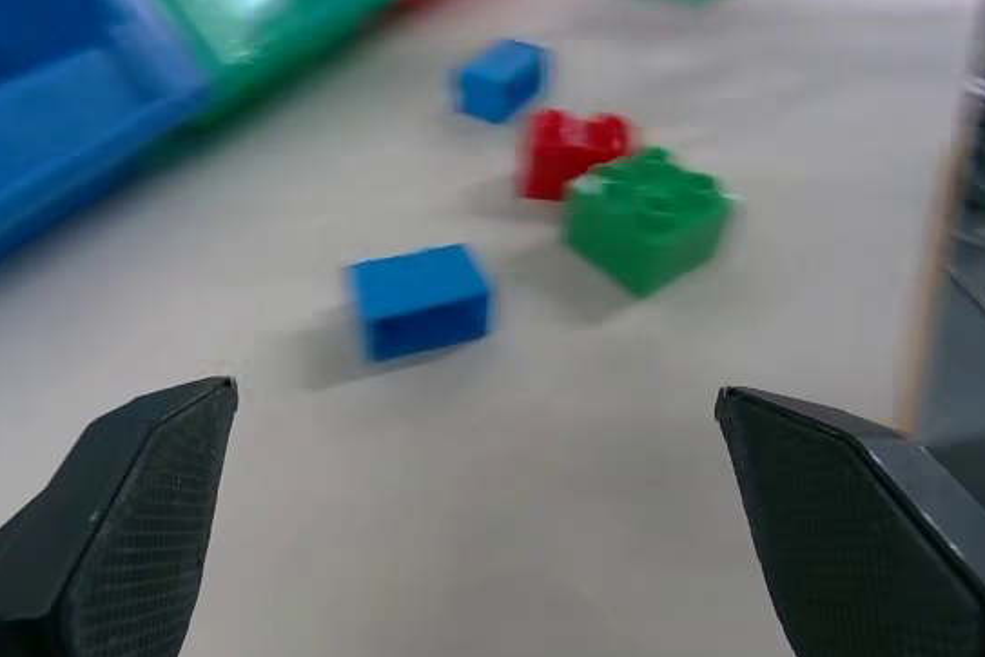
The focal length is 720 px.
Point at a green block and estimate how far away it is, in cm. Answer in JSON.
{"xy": [648, 218], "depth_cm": 19.1}
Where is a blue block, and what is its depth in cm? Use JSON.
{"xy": [421, 300], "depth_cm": 17.5}
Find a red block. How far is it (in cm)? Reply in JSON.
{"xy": [566, 146], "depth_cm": 21.7}
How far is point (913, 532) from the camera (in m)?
0.064
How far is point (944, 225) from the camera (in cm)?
20.9
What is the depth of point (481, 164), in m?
0.241
